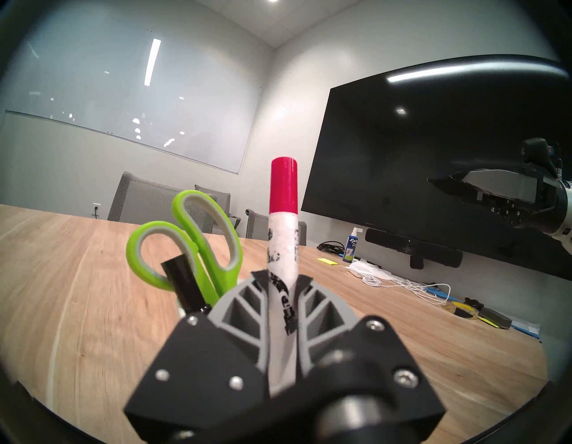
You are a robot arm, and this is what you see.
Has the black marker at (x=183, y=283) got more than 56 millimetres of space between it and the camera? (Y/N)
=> Y.
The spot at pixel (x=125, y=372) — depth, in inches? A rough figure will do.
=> 7 inches.
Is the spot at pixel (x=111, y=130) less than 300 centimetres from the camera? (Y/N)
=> Y.
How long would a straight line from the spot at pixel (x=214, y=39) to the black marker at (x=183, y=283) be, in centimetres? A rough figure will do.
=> 311 centimetres.
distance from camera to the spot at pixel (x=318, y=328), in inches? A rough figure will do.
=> 3 inches.
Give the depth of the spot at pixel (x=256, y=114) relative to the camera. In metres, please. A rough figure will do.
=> 2.70 metres.
